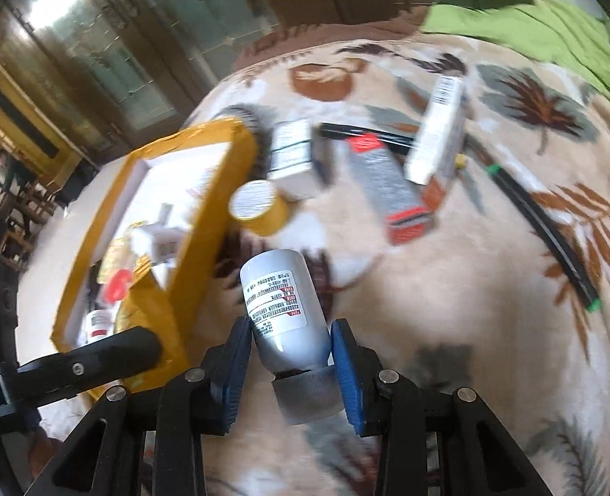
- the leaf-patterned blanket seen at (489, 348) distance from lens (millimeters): 134
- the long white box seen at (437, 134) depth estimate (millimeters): 174
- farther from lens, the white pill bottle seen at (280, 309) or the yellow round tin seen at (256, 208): yellow round tin
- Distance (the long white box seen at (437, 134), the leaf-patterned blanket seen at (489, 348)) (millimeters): 154
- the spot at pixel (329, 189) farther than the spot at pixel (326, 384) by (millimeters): 128
